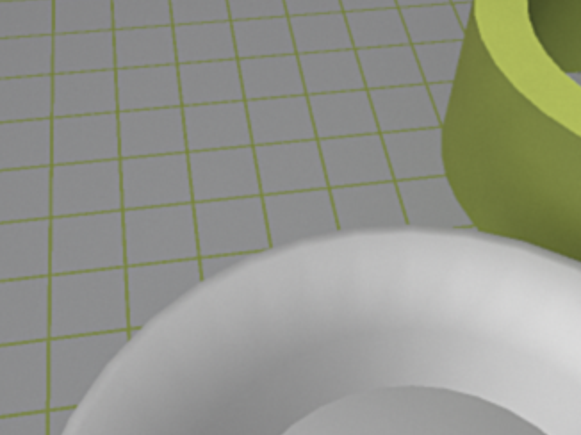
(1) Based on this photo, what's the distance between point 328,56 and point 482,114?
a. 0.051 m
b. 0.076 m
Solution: b
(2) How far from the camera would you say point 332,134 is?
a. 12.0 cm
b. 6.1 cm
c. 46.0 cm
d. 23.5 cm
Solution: d
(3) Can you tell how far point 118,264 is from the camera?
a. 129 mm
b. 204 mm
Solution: b
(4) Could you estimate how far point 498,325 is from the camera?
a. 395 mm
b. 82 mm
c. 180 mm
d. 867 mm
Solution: c
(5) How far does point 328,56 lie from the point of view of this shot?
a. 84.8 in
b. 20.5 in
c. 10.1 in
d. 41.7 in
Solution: c
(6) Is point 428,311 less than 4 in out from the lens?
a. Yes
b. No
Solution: b
